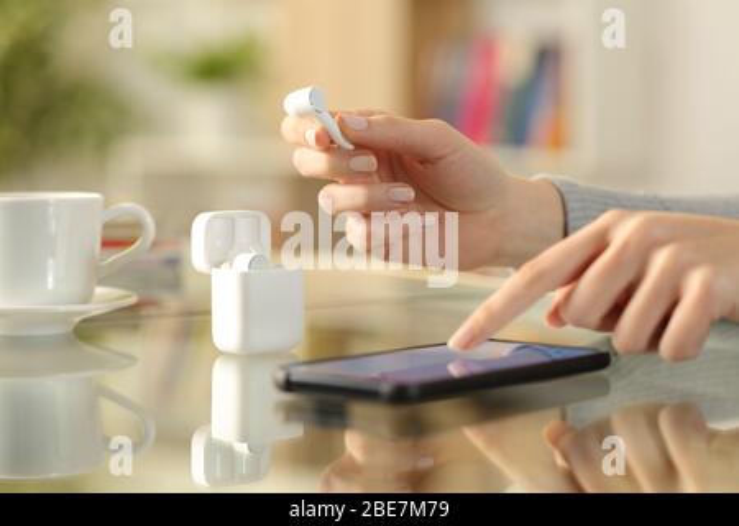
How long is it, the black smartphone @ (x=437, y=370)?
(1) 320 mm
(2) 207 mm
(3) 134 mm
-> (3)
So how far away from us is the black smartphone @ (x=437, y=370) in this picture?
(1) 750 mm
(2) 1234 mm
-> (1)
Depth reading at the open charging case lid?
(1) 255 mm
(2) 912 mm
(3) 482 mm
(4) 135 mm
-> (2)
